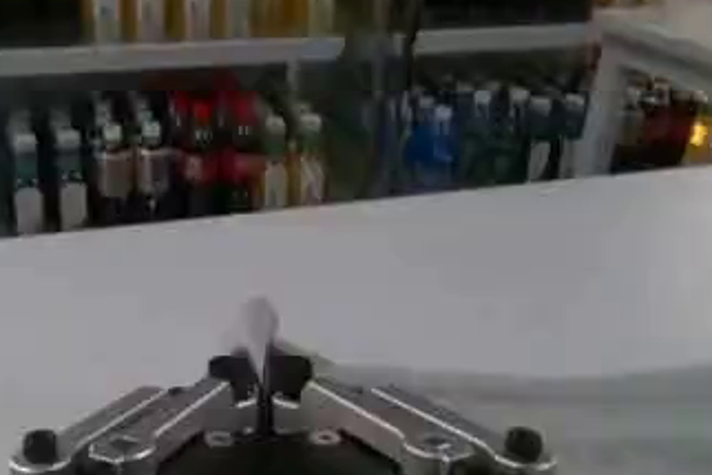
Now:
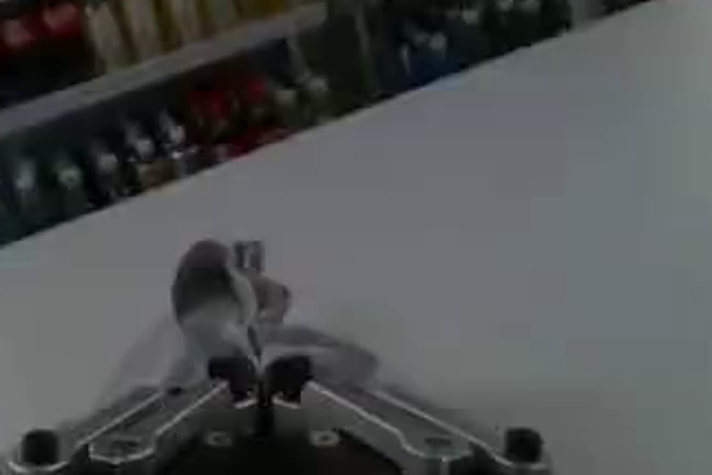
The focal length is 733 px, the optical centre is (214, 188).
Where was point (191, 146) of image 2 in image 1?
[163, 148]
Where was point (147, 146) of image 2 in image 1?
[115, 134]
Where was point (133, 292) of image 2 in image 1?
[91, 380]
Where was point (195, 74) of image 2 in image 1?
[185, 70]
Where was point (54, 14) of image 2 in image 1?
out of view
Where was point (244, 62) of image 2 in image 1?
[238, 74]
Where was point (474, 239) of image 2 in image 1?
[560, 447]
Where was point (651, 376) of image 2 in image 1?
out of view
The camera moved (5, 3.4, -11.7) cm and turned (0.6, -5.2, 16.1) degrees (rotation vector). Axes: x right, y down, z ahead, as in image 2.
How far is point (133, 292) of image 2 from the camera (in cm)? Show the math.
Same point in image 1: (91, 380)
Lens distortion: small
Corrected for the turn = (91, 380) rotated by (-0.6, 5.2, -16.1) degrees = (216, 404)
Parallax in y = 404 - 292 = 112 px
Pixels from centre = 404 - 188 = 216 px
Depth = (focal length * move down - pixels from centre * move ahead) / parallax = (733 * 3.4 - 216 * (-11.7)) / 112 = (2492.2 - (-2527.2)) / 112 = 5019.4 / 112 = 44.8 cm
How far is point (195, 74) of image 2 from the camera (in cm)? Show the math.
Same point in image 1: (185, 70)
Lens distortion: small
Corrected for the turn = (185, 70) rotated by (-0.6, 5.2, -16.1) degrees = (220, 81)
Parallax in x = 220 - 195 = 25 px
Pixels from centre = 220 - 214 = 6 px
Depth = (focal length * move right - pixels from centre * move ahead) / parallax = (733 * 5 - 6 * (-11.7)) / 25 = (3665 - (-70.2)) / 25 = 3735.2 / 25 = 149.4 cm
